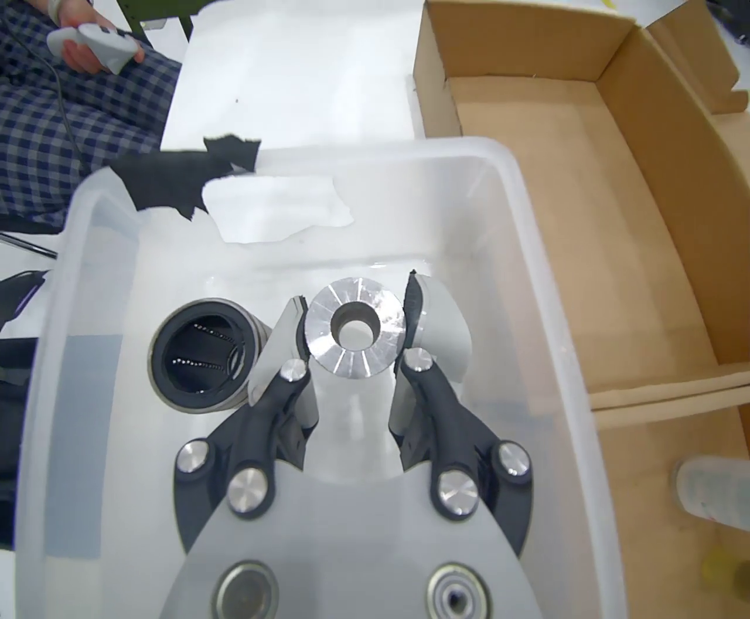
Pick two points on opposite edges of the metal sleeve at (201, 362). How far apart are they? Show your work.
Real size ≈ 5.0 cm
Opposite edges: (184, 412), (223, 300)
Size in the image = √((223 - 184)² + (412 - 300)²) = 119 px
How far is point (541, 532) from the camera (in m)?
0.10
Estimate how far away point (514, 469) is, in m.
0.07
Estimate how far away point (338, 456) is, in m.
0.17
